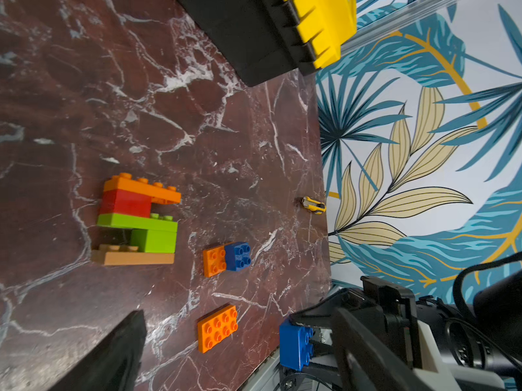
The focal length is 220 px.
If someone looks at this photo as it is, which side, right or left, should they search for the orange oblong brick at (163, 196)?
left

Suppose a detector swapped the horizontal pixel positions of the orange oblong brick at (163, 196) and the small blue lego brick at (295, 346), with x growing rightward. Would the x-value it gives the small blue lego brick at (295, 346) be too small or too large?
too small

Zoomed in at the bottom of this image and scrolling up, which of the small blue lego brick at (295, 346) or the orange oblong brick at (163, 196) comes into view first?
the small blue lego brick

